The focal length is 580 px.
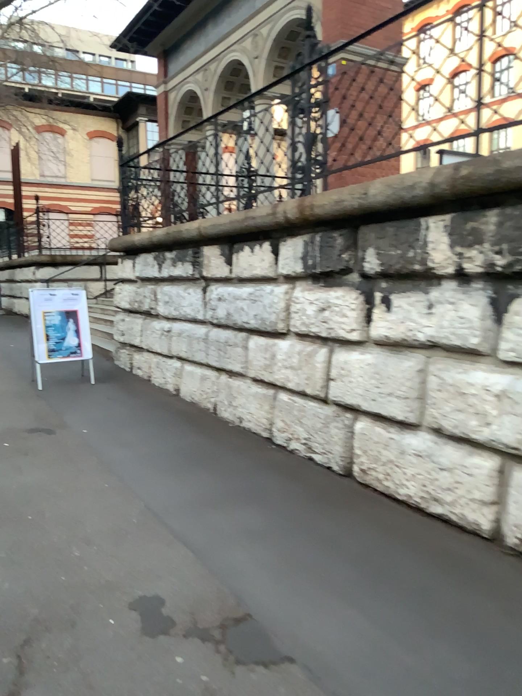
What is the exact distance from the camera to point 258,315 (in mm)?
4895

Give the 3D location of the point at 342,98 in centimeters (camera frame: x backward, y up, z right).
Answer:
(-412, 173, 59)

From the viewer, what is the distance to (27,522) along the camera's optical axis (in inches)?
130

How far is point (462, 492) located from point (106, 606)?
1.89 meters

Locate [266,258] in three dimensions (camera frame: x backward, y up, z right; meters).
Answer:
(-4.84, 0.69, 0.06)

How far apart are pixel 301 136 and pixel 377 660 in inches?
140

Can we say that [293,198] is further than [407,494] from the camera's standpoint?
Yes

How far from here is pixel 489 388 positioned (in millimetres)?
2967

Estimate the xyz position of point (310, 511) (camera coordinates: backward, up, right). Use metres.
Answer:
(-3.45, -1.02, 0.30)

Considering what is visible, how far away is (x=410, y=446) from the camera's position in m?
3.43

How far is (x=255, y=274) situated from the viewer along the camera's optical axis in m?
4.95

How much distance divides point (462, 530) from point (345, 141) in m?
2.71

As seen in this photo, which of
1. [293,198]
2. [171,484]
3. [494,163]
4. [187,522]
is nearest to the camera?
[494,163]

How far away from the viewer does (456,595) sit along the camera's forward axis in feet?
8.32

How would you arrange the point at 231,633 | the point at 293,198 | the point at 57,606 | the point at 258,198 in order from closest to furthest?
the point at 231,633, the point at 57,606, the point at 293,198, the point at 258,198

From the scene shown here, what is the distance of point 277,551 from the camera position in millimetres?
2953

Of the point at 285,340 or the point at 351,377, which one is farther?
the point at 285,340

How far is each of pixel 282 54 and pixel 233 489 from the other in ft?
11.3

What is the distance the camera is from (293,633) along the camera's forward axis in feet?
7.54

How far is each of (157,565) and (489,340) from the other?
2.04 metres

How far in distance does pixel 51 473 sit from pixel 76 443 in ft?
2.04

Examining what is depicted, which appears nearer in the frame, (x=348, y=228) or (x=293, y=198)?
(x=348, y=228)

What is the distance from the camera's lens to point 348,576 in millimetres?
2699
